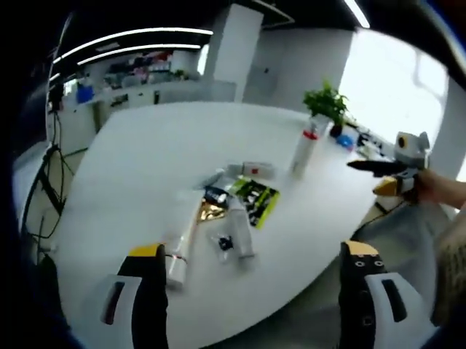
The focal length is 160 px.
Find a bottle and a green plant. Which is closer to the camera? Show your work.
Bottle: at (238, 218), depth ≈ 23.6 cm
Green plant: at (325, 102), depth ≈ 86.9 cm
Compare the depths: 23.6 < 86.9
Answer: bottle
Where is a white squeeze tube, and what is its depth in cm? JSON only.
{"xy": [177, 249], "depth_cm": 17.4}
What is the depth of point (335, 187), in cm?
43.3
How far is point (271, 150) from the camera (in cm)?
53.5
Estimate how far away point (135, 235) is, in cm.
19.2
